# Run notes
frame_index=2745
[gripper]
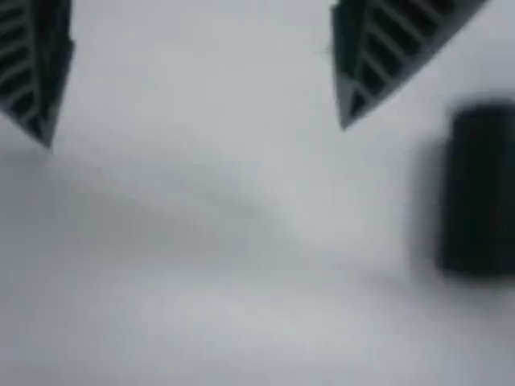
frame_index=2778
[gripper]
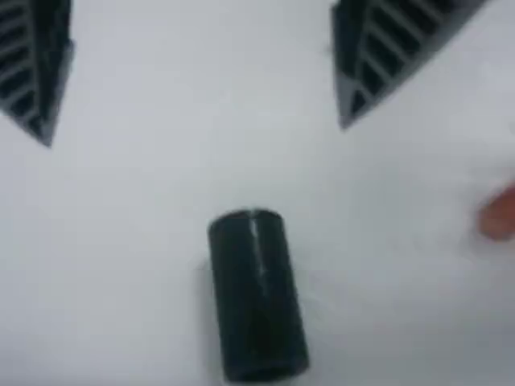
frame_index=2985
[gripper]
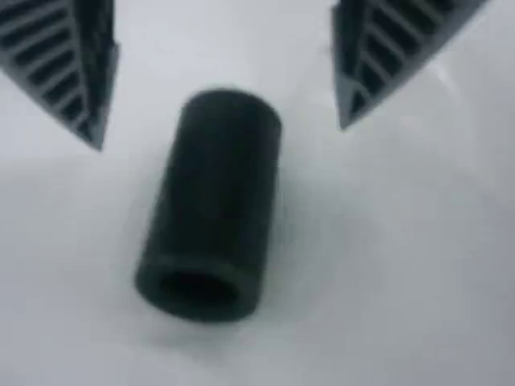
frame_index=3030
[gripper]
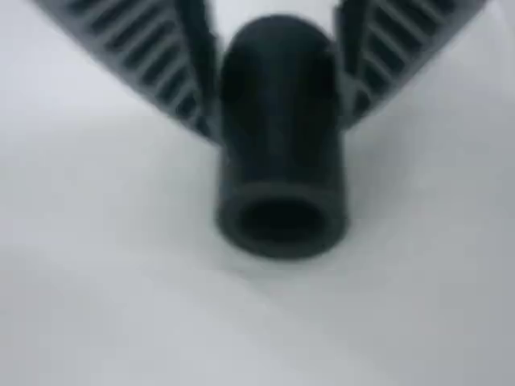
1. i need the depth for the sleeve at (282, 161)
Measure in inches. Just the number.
3.3
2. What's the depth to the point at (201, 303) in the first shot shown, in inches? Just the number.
6.4
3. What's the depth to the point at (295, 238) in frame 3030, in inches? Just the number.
3.9
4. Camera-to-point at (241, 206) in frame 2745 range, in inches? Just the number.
6.2
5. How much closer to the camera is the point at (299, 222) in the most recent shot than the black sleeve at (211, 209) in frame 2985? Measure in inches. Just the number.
1.3
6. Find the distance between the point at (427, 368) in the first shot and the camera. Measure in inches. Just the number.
6.3
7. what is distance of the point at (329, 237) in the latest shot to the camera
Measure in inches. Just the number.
3.8
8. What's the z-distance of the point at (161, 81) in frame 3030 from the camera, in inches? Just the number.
3.0
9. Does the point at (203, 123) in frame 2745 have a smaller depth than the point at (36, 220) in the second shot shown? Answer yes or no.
yes
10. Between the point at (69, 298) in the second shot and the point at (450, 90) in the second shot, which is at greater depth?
point at (69, 298) in the second shot
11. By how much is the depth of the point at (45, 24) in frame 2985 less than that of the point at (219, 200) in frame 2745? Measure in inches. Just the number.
2.8
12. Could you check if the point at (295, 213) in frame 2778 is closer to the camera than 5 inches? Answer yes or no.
no
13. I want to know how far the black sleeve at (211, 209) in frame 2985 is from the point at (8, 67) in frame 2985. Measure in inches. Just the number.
2.8
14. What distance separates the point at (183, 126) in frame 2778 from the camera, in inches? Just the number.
6.8
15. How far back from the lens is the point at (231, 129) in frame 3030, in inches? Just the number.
3.6
